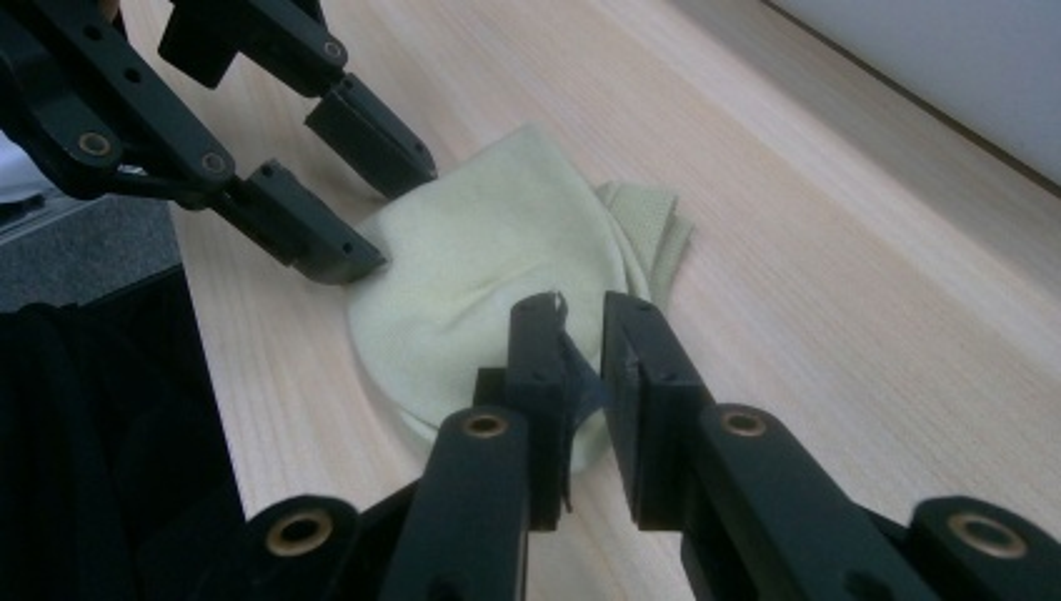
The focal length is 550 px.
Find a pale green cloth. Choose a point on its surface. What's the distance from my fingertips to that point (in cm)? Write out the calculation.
Where the fingertips would meet: at (572, 332), depth ~ 11.2 cm
Pale green cloth: at (506, 231), depth ~ 15.9 cm
Forward = object depth - fingertip depth = 15.9 - 11.2 = 4.7 cm
Right of the fingertips ~ -1.5 cm
Down from the fingertips ~ -2.6 cm
Straight-line distance = sqrt(forward**2 + right**2 + down**2) = sqrt(4.7**2 + (-1.5)**2 + (-2.6)**2) = 5.6 cm
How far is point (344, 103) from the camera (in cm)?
16.0
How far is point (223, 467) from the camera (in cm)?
24.6
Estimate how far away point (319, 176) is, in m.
0.199
